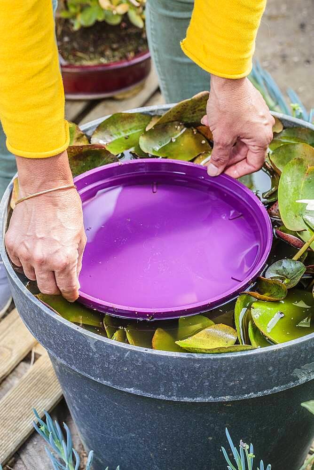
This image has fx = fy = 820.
(1) How much is the width of the purple plastic lid?
1: 8.6 inches
2: 4.5 inches
Solution: 1: 8.6 inches
(2) How long does the gold bracelet measure from end to end?
1: 2.5 inches
2: 4.6 inches
Solution: 1: 2.5 inches
(3) What's the range from the camera to the yellow knit cuff located at (42, 153)?
1: 16.2 inches
2: 33.0 inches
3: 8.0 inches
Solution: 2: 33.0 inches
(4) Depth of the purple plastic lid from the viewer?
1: 60.9 inches
2: 38.0 inches
Solution: 2: 38.0 inches
(5) What distance separates the gold bracelet from the camera?
1: 33.4 inches
2: 63.4 inches
Solution: 1: 33.4 inches
